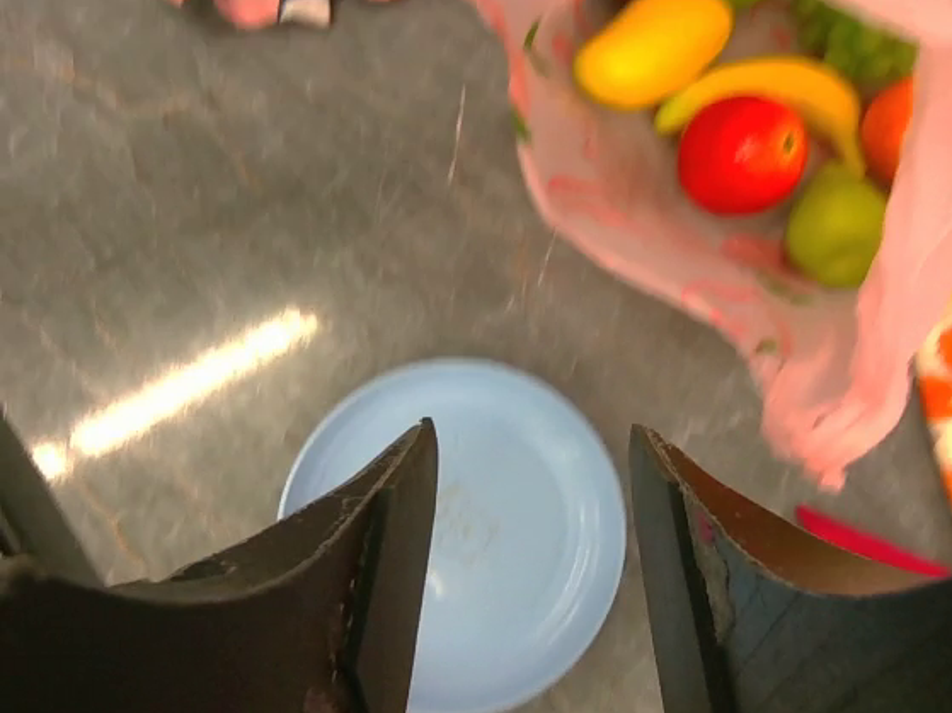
Quick question: if the gripper goes left, does it move toward the banana @ (804, 84)? (Y/N) Answer: N
Given the fingertips' 100mm straight-line range, does the plastic bag @ (826, 353) lie in range? (Y/N) Answer: N
do the fingertips overshoot the banana @ (804, 84) when the gripper goes 700mm forward? (Y/N) Answer: Y
